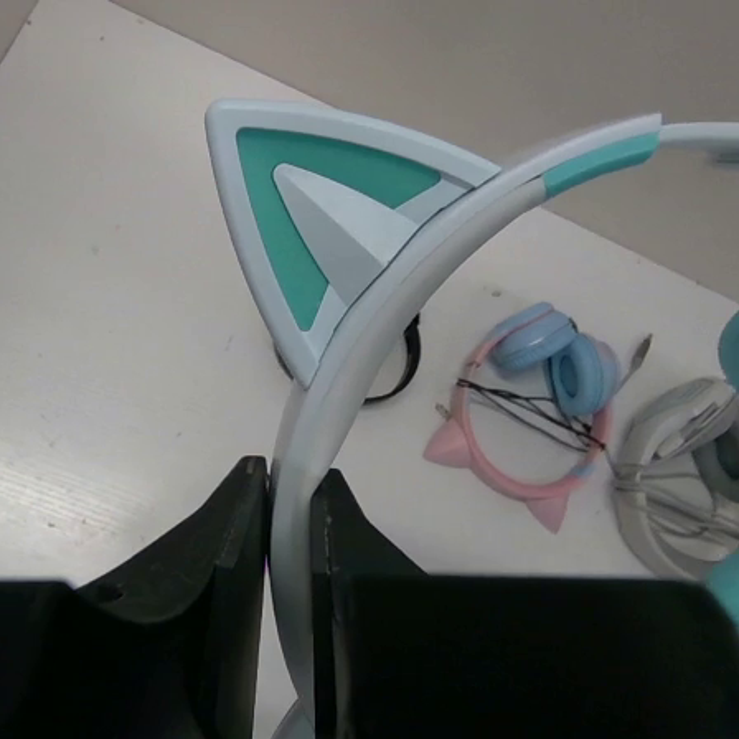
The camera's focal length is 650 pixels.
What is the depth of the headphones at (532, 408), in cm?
68.7
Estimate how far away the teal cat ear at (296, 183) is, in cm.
10.6
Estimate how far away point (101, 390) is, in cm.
58.2
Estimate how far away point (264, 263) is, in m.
0.11
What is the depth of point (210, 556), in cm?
8.9
